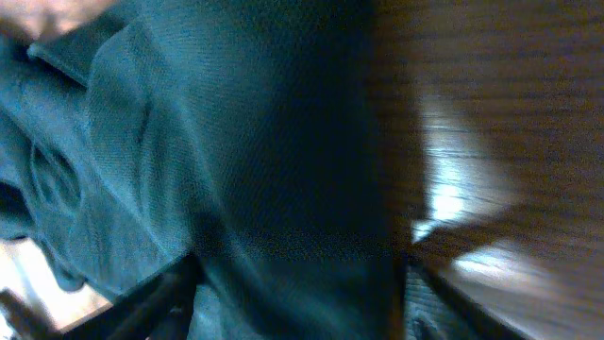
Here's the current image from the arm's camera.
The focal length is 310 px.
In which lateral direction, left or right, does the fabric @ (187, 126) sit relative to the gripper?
Left
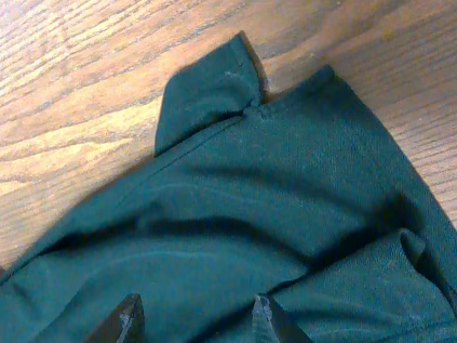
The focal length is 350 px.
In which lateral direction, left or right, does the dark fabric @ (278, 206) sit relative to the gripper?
Right
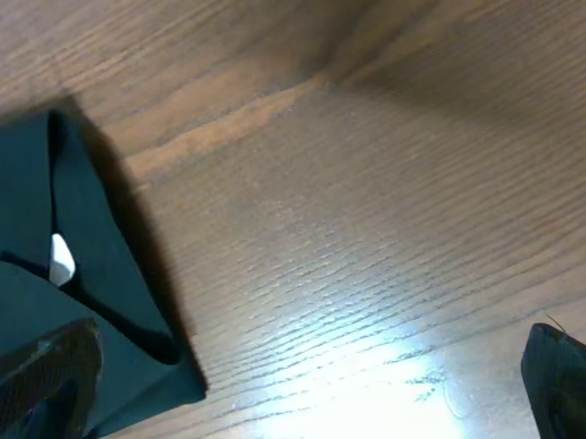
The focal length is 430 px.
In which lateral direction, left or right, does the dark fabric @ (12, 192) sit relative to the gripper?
Left
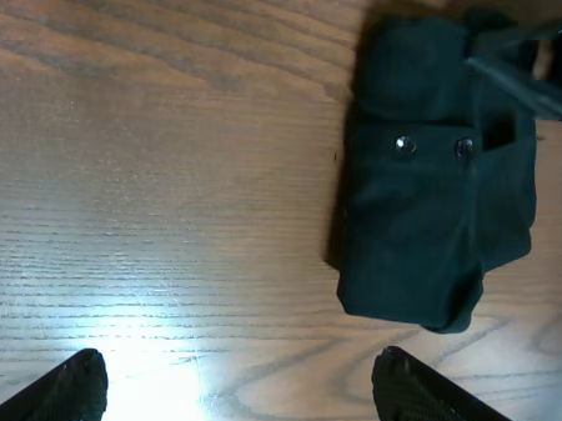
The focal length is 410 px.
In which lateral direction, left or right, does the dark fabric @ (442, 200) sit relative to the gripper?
Right
